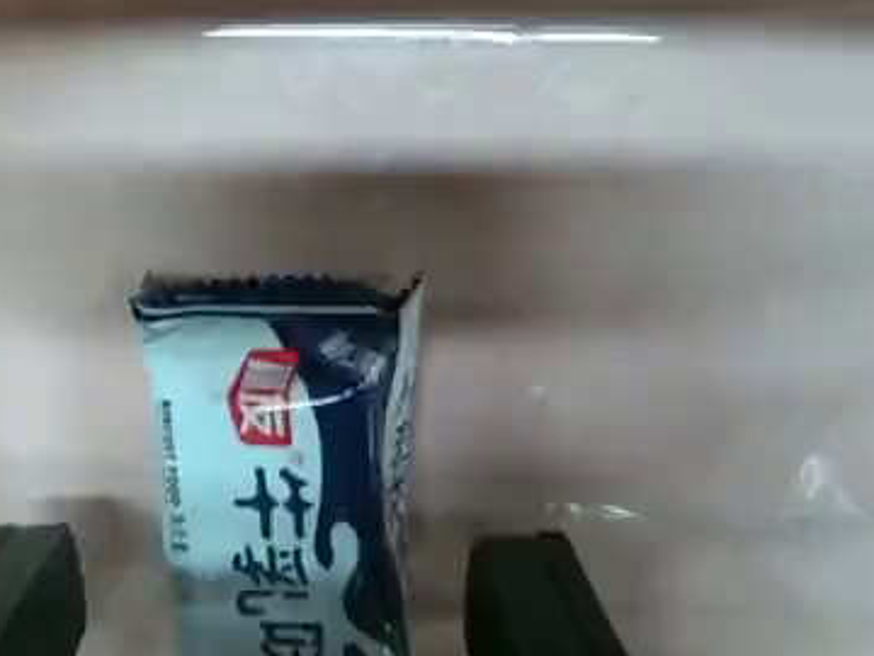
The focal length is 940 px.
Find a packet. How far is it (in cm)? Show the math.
Position in the image: (280, 377)
Endpoints: (165, 544), (403, 541)
Span in pixels = √((403 − 165)² + (544 − 541)²) = 238 px
Physical span ≈ 3.9 cm
Distance from the camera = focal length × physical span ÷ span in pixels = 940 × 3.9 ÷ 238 = 15.4 cm
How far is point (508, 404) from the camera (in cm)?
16.7
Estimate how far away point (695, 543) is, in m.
0.168
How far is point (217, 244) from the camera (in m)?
0.165
